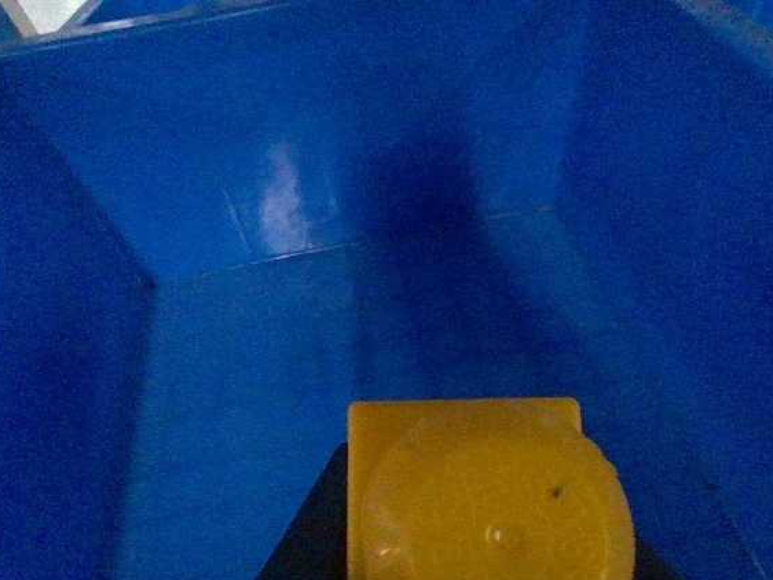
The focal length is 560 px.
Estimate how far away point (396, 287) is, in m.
0.371
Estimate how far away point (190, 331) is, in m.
0.371
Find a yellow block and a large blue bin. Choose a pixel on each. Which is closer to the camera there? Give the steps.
Yellow block: at (493, 536), depth ≈ 6.3 cm
Large blue bin: at (227, 226), depth ≈ 37.4 cm
Comparison: 6.3 < 37.4
Answer: yellow block
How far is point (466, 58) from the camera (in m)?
0.312
